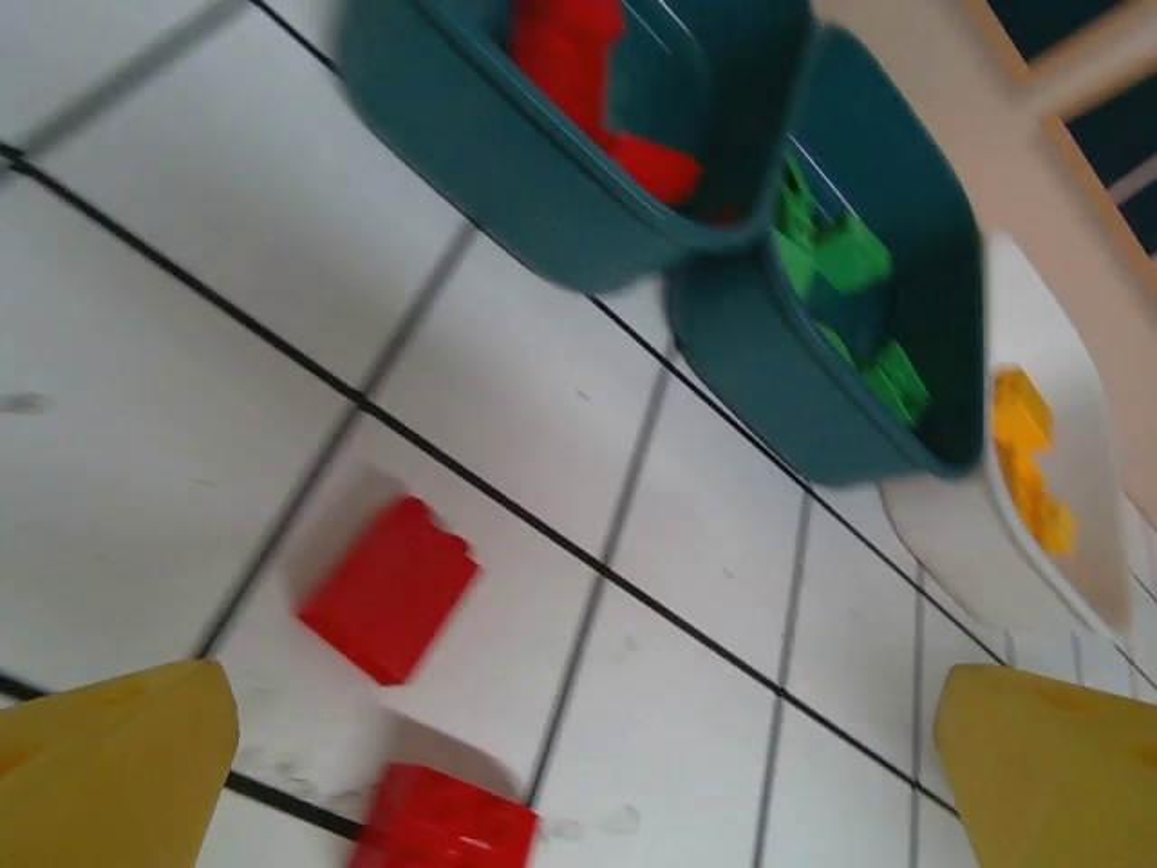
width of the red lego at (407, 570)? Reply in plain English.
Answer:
Looks like 1.6 inches.
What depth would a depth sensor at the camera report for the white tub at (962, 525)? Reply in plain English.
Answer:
About 13.6 inches.
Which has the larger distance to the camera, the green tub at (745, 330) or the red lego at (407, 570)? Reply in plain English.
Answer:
I'd go with the green tub.
